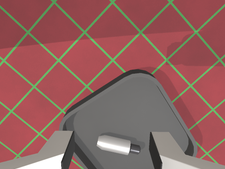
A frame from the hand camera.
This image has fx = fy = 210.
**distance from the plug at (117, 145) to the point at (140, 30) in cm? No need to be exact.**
13 cm.

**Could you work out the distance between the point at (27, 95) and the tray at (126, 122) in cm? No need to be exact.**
12 cm.

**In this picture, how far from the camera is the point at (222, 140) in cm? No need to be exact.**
26 cm.

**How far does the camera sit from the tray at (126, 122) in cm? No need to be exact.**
25 cm.

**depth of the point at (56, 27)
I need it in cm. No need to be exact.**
22 cm.

